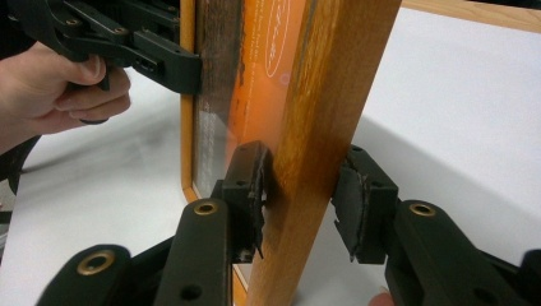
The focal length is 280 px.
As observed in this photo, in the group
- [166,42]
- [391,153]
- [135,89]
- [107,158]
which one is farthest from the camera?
[135,89]

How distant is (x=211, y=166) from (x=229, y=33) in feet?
0.274

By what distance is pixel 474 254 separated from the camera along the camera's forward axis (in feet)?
0.182

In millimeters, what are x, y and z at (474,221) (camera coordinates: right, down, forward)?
(118, 39, 158)

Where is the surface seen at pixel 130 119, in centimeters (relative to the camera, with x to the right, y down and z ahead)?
(-17.3, -4.3, 34.5)

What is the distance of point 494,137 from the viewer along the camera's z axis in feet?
0.626

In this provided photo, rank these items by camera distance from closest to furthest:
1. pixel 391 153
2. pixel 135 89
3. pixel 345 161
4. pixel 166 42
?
pixel 345 161 < pixel 166 42 < pixel 391 153 < pixel 135 89

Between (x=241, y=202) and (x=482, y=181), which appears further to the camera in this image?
(x=482, y=181)

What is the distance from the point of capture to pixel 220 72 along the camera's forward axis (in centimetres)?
12.8

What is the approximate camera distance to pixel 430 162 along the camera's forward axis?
0.191 meters

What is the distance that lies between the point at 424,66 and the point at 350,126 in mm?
235

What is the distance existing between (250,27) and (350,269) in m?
0.138

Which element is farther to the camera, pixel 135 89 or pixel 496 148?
pixel 135 89

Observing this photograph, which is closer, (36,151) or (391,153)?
(391,153)

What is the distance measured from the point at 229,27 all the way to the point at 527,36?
0.301 meters

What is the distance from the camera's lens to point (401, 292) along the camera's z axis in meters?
0.066

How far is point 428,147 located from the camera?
0.200m

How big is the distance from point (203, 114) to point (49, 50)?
4.21 inches

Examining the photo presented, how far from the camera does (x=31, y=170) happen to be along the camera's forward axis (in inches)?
12.54

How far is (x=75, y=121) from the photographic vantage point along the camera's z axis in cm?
23.1

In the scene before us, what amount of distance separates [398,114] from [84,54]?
0.227 metres

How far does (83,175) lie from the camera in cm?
28.9

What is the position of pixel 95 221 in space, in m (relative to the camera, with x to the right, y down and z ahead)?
(-0.151, 0.059, 0.239)
